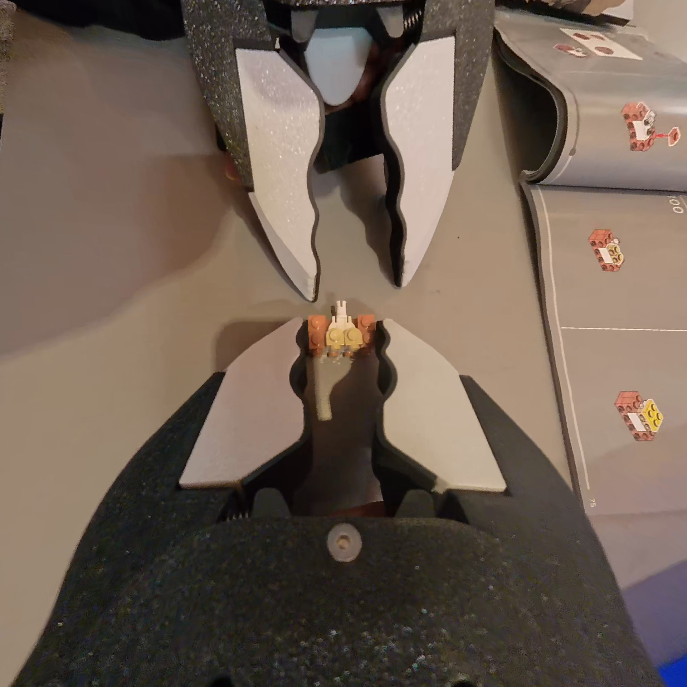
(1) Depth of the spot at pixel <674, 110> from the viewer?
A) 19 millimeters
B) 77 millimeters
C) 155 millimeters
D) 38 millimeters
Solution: C)
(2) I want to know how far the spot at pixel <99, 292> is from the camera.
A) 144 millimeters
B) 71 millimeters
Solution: A)
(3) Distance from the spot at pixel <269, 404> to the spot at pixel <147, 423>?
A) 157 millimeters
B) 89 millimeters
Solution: B)
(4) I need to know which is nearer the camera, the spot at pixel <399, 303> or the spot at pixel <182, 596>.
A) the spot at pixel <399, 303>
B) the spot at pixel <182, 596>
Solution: B)
